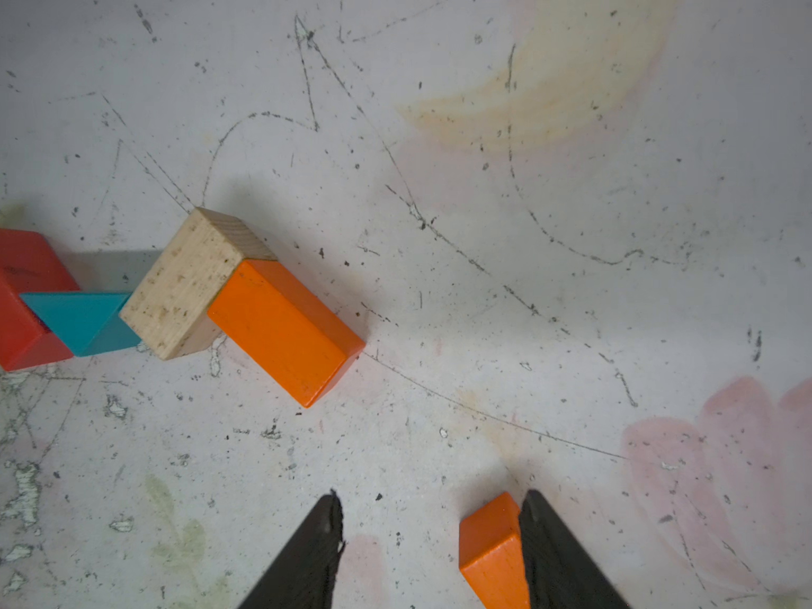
The lateral move that lines the hand up with the teal triangle is 6 in to the left.
The teal triangle sits 6 in from the camera.
Aligning the claw with the orange block at column 263, row 310 in the gripper's own frame takes 3 in to the left and 1 in up.
